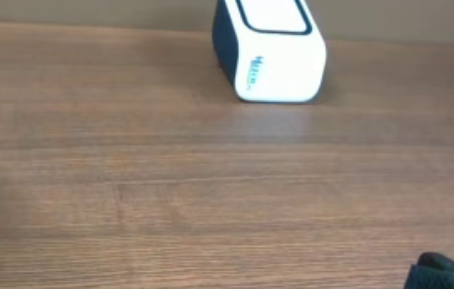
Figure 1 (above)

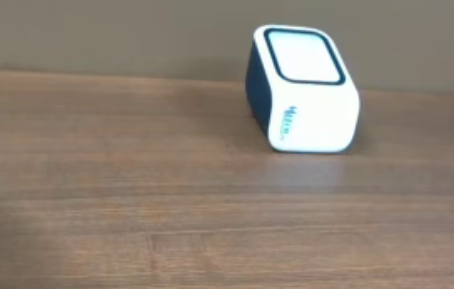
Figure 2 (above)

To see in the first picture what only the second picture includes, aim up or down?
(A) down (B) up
(B)

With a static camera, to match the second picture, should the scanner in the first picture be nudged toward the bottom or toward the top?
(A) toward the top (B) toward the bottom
(B)

